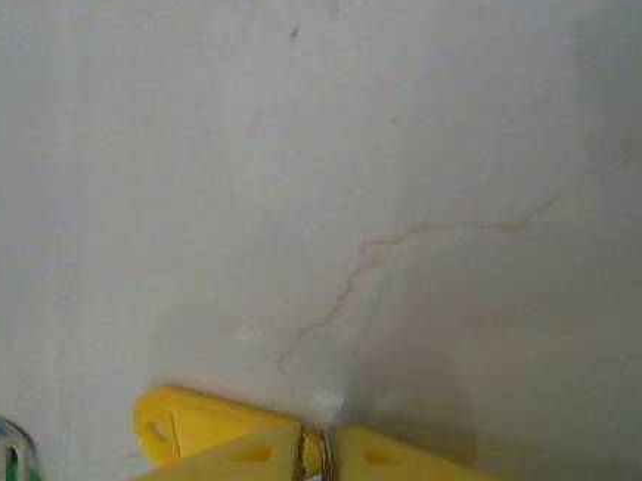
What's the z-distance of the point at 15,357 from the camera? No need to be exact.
14 cm
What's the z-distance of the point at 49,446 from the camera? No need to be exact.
15 cm
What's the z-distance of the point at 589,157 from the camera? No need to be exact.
7 cm
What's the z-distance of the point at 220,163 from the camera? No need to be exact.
10 cm
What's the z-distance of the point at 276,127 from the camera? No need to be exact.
9 cm
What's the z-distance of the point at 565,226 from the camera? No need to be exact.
7 cm
